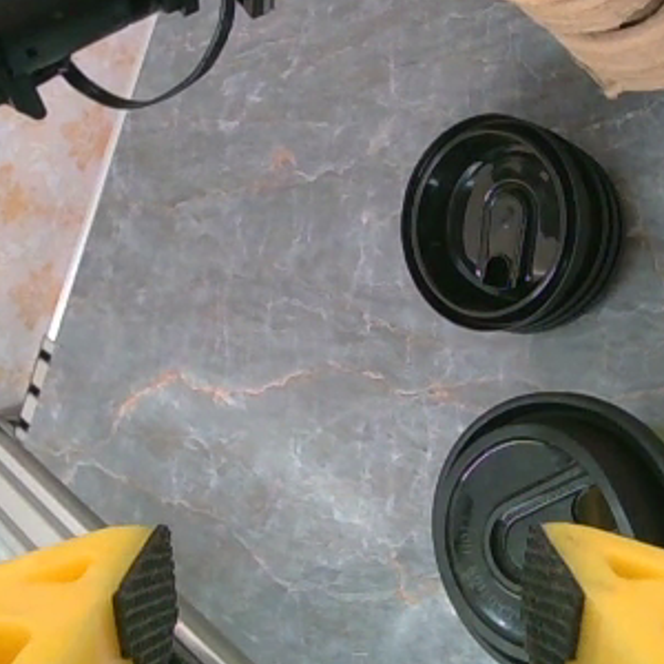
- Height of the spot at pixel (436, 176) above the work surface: 6 cm.
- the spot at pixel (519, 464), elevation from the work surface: 12 cm.
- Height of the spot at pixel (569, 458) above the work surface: 12 cm.
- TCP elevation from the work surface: 29 cm.
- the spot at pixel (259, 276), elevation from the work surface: 0 cm.
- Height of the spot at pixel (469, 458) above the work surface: 12 cm.
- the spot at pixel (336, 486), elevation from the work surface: 0 cm.
